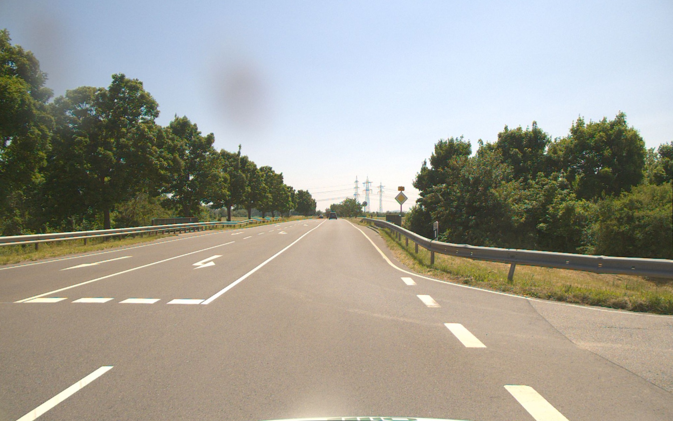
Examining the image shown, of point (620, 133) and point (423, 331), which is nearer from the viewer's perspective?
point (423, 331)

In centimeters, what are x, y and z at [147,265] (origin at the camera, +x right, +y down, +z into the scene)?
(-554, 160, 1615)

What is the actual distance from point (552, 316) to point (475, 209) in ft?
97.4

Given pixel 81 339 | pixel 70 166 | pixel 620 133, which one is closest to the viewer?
pixel 81 339

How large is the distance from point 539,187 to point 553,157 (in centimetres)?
578

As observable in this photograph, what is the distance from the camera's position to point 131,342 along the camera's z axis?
6774 mm

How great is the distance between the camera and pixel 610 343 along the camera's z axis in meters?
6.98

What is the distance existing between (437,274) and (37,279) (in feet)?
31.4

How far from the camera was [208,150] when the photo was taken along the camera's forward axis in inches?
2019

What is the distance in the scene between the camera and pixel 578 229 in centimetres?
3224

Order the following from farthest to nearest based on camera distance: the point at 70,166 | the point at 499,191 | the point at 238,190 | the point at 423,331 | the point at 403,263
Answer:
the point at 238,190 > the point at 499,191 > the point at 70,166 > the point at 403,263 > the point at 423,331

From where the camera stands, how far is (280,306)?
9.50m

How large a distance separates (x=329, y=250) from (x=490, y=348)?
16.7m

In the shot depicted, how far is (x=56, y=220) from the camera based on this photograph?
34283 millimetres

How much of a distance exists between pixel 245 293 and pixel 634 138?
36.3 metres

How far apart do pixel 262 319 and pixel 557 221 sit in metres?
28.7

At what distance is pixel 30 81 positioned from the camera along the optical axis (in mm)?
20875

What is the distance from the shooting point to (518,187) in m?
37.7

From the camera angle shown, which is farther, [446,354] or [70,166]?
[70,166]

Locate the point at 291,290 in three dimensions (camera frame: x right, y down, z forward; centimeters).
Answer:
(-101, 161, 1143)

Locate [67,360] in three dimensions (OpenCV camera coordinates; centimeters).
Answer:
(-289, 153, 596)

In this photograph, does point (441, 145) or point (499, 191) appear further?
point (441, 145)

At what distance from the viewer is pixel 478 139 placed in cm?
4190
